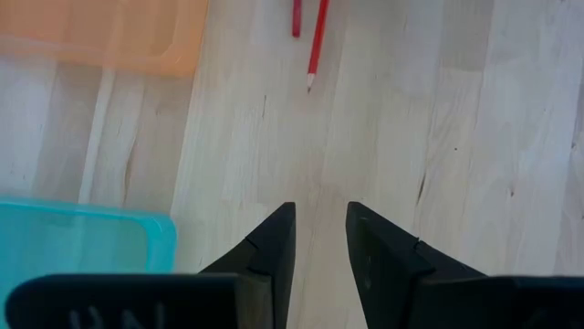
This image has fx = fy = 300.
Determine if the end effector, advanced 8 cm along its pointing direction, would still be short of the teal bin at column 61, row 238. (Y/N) Y.
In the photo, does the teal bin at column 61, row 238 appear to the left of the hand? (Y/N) Y.
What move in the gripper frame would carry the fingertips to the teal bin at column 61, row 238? Left 24.3 cm, then down 11.0 cm, then forward 15.2 cm.
